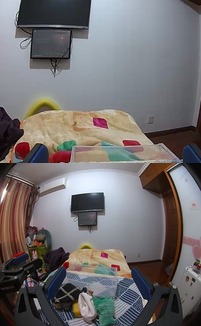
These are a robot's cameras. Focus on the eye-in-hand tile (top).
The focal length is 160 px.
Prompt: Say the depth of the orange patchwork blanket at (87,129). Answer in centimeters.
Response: 80.2 cm

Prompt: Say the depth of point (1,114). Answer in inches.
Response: 30.4 in

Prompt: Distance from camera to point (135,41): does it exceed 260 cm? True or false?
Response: false

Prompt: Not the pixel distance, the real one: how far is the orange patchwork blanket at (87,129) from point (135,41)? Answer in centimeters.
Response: 132.0 cm

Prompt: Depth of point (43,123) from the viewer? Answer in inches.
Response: 32.6 in

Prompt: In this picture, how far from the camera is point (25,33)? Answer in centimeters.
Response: 147.6 cm

